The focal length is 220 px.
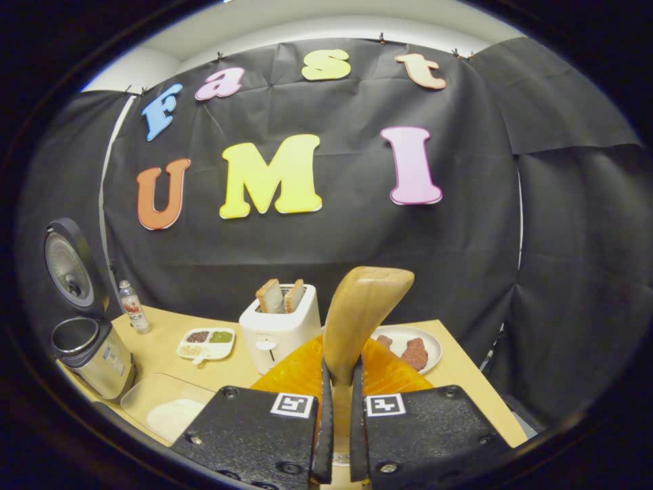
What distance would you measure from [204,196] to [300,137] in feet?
1.342

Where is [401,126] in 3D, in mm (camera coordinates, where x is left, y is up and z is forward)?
(-250, 464, 611)

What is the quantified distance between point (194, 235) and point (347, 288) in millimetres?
781

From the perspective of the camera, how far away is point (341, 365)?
9.3 cm

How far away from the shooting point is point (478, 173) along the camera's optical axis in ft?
1.934

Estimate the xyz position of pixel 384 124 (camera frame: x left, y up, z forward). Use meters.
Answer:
(-0.192, 0.468, 0.621)

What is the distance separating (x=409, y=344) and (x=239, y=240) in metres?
0.623

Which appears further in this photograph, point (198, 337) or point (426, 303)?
point (426, 303)

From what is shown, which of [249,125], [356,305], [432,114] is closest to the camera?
[356,305]

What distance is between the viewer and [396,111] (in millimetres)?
610

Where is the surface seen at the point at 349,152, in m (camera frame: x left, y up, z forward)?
(-0.070, 0.341, 0.643)

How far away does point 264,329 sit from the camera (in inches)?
13.83

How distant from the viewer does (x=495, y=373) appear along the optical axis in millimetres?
600

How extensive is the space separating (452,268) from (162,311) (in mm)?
1124

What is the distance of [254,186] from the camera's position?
68.3 cm

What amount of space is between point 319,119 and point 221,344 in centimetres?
85.3

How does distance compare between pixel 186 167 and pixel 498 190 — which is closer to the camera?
pixel 498 190

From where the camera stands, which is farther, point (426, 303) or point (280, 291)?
point (426, 303)

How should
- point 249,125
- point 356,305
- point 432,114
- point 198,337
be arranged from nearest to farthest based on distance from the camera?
point 356,305 → point 198,337 → point 432,114 → point 249,125

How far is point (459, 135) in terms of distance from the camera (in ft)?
1.902

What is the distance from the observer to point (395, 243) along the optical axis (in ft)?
2.147

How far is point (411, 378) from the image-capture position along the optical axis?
0.255ft

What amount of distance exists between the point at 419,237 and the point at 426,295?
0.739ft
